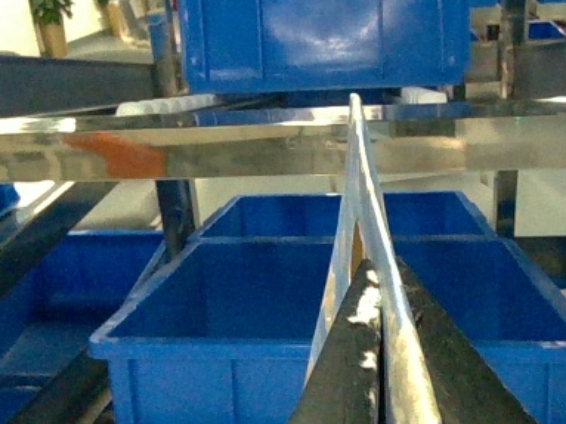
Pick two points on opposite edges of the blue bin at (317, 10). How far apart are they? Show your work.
True size ≈ 32.5 cm
Opposite edges: (180, 16), (468, 4)
Apparent size = √((468 − 180)² + (16 − 4)²) = 288 px
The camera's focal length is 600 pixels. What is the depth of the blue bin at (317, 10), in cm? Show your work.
Depth = focal length × true size / apparent size = 600 × 32.5 / 288 = 67.7 cm
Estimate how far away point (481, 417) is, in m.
0.065
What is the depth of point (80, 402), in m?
0.770
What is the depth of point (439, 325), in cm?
7.9
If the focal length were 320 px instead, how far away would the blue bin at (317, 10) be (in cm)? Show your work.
Depth = focal length × true size / apparent size = 320 × 32.5 / 288 = 36.1 cm
